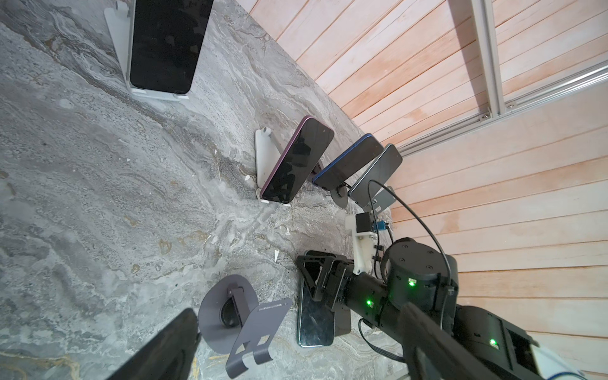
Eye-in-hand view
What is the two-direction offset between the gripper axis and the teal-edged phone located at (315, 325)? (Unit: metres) 0.034 m to the right, 0.270 m down.
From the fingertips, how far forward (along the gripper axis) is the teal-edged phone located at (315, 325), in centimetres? 17.8 cm.
